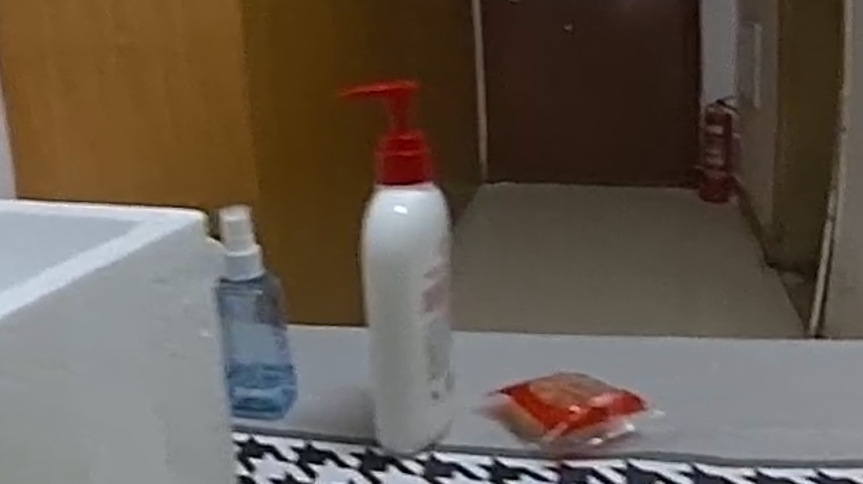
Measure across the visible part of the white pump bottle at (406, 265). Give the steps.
Actual size ≈ 4.9 cm
Edge pixels: (359, 270), (451, 261)
Size in pixels = √((451 - 359)² + (270 - 261)²) = 92 px
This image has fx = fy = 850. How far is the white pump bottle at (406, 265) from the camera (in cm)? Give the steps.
Distance from the camera = focal length · actual size / size in pixels = 850 · 4.9 / 92 = 45.3 cm
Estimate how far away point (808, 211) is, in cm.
253.6
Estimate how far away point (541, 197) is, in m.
3.76
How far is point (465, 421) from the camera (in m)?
0.49
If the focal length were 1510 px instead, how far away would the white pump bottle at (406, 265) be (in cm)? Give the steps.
Distance from the camera = focal length · actual size / size in pixels = 1510 · 4.9 / 92 = 80.4 cm
